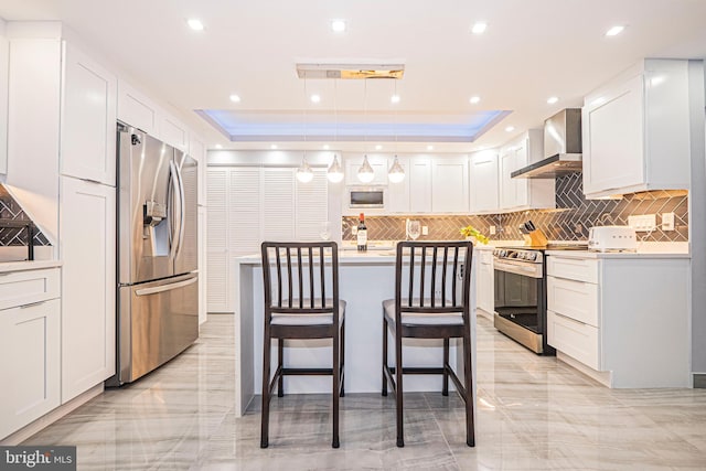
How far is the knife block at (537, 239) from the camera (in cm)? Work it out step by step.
Edge pixels: (524, 239), (548, 239)
True size ≈ 29.0 cm
Apparent size = 548 - 524 = 24 px
Focal length ≈ 400 px
Distance from the camera = focal length * true size / apparent size = 400 * 29.0 / 24 = 483.3 cm
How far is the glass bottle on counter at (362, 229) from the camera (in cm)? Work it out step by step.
Edge pixels: (362, 212), (362, 251)
True size ≈ 31.0 cm
Apparent size = 251 - 212 = 39 px
Distance from the camera = focal length * true size / apparent size = 400 * 31.0 / 39 = 317.9 cm
